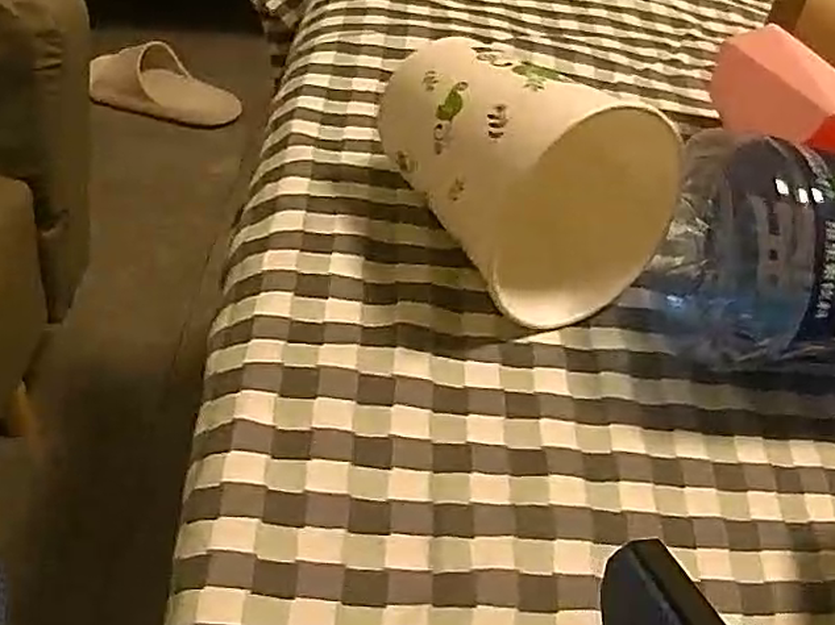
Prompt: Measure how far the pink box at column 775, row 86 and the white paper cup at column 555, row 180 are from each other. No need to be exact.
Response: 14 centimetres.

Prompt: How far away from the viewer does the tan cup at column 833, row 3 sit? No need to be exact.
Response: 29 centimetres.

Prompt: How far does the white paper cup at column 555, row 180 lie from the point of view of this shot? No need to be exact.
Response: 20 centimetres.

